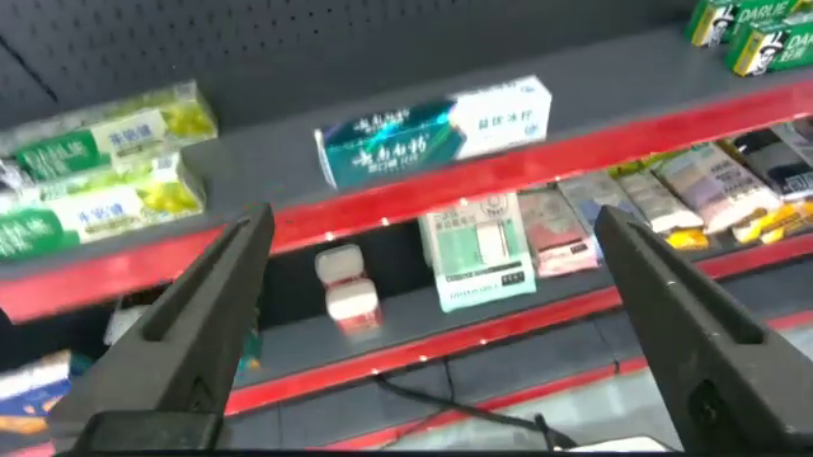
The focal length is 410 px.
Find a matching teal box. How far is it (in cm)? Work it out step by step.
Pixel: (432, 127)
Edge pixels: (319, 162), (551, 102)
Span in pixels = √((551 − 319)² + (162 − 102)²) = 240 px
Actual span ≈ 22.2 cm
Depth = focal length × actual span / span in pixels = 410 × 22.2 / 240 = 37.9 cm
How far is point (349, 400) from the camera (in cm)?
98.6
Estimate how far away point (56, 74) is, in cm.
50.9
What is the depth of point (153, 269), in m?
0.39
